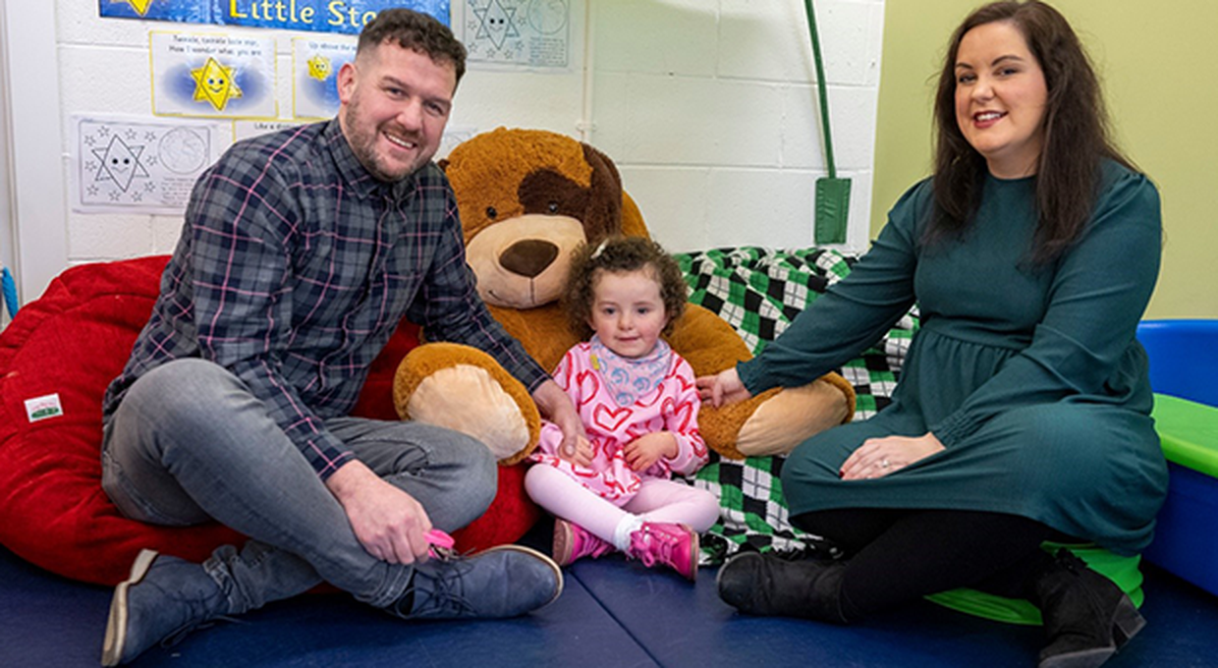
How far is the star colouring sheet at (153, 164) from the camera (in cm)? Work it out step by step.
Endpoints: (71, 148), (218, 153)
True size ~ 28.5 cm
Apparent size = sqrt((218 - 71)**2 + (153 - 148)**2) = 147 px
Focal length ~ 1040 px
Distance from the camera = focal length * true size / apparent size = 1040 * 28.5 / 147 = 201.6 cm
